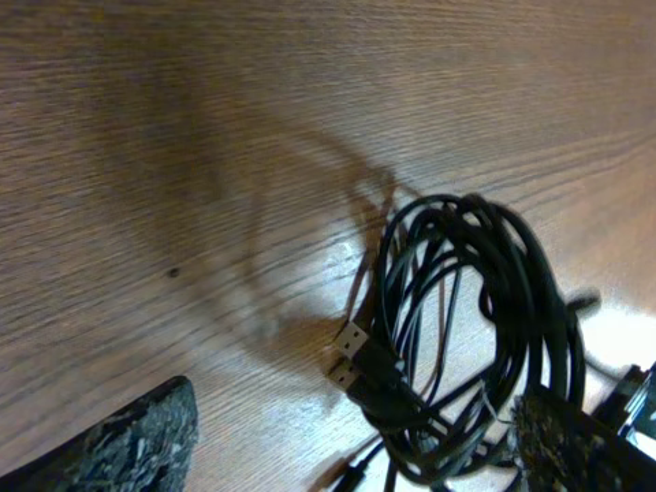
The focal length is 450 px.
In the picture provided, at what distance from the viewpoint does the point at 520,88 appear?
226mm

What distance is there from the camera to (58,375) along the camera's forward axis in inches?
4.95

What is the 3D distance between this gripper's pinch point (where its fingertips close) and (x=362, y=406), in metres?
0.09

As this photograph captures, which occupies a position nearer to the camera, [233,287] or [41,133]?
[41,133]

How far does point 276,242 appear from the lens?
158 mm

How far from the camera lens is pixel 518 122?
23.3cm

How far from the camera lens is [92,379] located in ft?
0.43

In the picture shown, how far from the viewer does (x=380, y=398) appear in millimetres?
174

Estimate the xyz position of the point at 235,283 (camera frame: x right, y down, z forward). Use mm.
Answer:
(-31, 13, 153)

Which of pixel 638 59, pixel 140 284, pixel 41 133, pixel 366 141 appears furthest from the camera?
pixel 638 59

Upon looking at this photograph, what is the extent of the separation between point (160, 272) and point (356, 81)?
0.306ft

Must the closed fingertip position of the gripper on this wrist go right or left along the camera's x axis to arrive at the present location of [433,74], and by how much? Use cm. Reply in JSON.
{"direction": "right", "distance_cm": 3.7}

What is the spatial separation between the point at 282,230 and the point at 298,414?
82 millimetres

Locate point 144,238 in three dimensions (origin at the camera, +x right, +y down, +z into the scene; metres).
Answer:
(-0.052, -0.002, 0.130)

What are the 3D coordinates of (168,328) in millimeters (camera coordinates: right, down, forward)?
(-49, 26, 142)

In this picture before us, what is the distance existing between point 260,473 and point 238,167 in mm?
124

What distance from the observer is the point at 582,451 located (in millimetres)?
71

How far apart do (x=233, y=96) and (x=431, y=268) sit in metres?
0.11

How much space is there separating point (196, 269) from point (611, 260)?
39.4cm

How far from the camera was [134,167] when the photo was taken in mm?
124

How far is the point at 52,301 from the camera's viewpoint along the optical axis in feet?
0.40

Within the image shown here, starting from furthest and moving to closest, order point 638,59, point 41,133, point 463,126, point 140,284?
point 638,59 > point 463,126 > point 140,284 > point 41,133

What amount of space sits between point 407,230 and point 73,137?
0.424 ft

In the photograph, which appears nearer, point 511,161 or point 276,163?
point 276,163

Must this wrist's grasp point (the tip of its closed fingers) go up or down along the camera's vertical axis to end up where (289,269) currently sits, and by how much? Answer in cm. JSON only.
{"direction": "up", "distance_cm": 2.5}

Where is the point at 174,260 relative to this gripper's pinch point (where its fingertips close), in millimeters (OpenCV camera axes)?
(-53, -30, 42)
